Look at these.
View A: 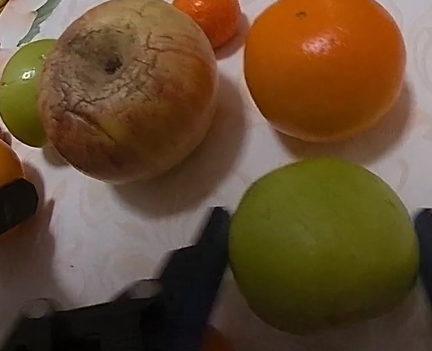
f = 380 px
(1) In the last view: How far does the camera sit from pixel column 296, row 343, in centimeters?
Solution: 11.6cm
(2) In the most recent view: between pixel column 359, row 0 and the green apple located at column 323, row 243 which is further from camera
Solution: Pixel column 359, row 0
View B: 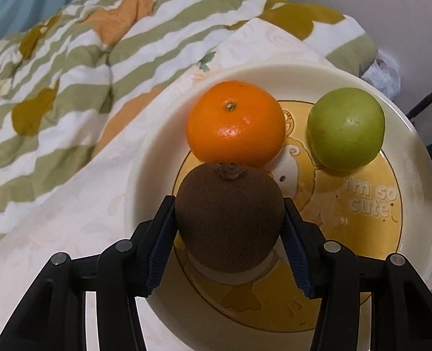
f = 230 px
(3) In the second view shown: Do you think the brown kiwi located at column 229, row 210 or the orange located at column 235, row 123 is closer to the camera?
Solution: The brown kiwi
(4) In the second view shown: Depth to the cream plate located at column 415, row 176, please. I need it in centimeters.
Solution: 11.7cm
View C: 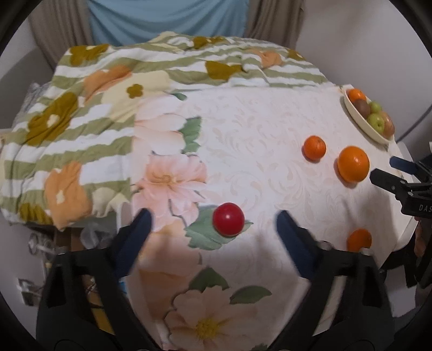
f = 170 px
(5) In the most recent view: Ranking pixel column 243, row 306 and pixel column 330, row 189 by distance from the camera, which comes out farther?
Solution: Pixel column 330, row 189
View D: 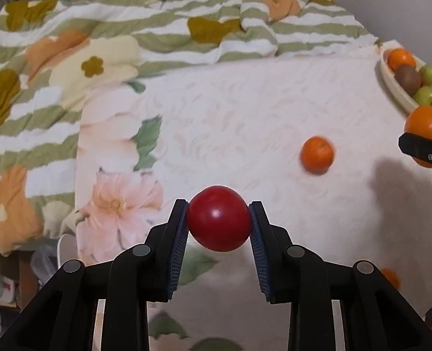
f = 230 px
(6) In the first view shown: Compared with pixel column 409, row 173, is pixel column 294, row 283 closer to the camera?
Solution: Yes
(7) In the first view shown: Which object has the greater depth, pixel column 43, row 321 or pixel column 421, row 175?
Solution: Pixel column 421, row 175
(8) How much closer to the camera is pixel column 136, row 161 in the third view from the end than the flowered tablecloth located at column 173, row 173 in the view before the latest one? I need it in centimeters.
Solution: 6.5cm
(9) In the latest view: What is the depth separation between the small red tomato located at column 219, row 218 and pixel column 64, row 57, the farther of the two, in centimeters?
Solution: 43.1cm
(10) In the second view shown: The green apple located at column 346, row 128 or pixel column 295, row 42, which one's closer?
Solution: The green apple located at column 346, row 128
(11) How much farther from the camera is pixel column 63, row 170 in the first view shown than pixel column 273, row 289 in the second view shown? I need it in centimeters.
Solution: 6.1cm
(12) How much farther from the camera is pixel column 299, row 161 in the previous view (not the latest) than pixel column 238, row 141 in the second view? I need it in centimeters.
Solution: 9.9cm
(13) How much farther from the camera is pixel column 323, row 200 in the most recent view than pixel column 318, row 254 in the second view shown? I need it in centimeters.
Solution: 14.4cm
